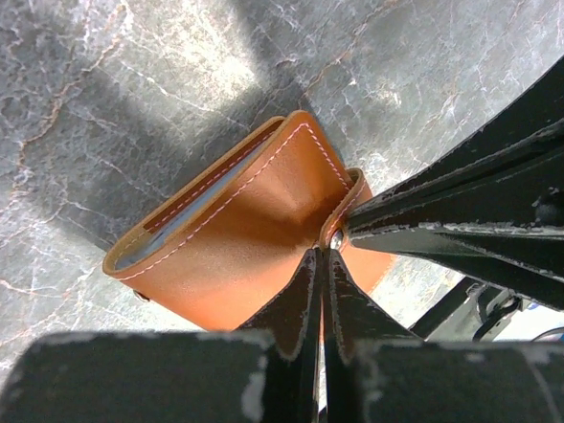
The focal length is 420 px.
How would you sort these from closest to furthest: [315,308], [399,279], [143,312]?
[315,308], [143,312], [399,279]

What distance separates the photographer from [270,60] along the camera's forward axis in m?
0.13

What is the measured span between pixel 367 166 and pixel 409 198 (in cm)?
5.3

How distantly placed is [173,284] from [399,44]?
11.5 centimetres

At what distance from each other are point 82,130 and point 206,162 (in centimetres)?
3.6

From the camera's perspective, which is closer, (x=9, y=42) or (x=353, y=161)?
(x=9, y=42)

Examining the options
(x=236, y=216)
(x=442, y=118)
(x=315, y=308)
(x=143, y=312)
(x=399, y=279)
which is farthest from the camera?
(x=399, y=279)

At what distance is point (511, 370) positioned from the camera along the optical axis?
1.18 inches

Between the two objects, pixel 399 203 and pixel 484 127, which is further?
pixel 399 203

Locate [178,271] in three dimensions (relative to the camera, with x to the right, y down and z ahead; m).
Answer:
(-0.030, 0.018, 0.127)

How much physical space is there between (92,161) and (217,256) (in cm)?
4.4

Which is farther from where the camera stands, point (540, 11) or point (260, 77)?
point (540, 11)

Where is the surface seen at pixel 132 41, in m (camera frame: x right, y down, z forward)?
(-0.037, -0.043, 0.108)

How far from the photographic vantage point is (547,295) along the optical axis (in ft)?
0.41

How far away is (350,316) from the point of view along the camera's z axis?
8.6cm

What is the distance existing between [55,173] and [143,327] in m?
0.07

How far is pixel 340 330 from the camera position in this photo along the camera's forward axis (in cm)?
7.8

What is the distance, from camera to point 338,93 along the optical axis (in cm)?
14.7

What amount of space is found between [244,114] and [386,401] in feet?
0.38

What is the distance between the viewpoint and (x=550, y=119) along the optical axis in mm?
87

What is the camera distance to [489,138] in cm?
10.2

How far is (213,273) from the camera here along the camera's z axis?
133mm

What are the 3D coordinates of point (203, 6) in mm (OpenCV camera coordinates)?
(-20, -54, 111)
